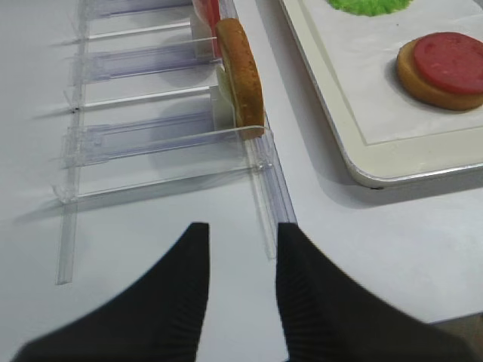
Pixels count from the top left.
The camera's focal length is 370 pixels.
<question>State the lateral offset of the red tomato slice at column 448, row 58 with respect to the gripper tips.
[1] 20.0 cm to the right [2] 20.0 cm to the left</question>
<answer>[1]</answer>
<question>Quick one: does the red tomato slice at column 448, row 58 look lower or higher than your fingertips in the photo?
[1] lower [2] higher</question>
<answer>[2]</answer>
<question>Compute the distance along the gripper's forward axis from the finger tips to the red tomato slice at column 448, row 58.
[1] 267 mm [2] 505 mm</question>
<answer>[1]</answer>
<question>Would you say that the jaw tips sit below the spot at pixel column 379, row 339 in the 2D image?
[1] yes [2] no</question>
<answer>[2]</answer>
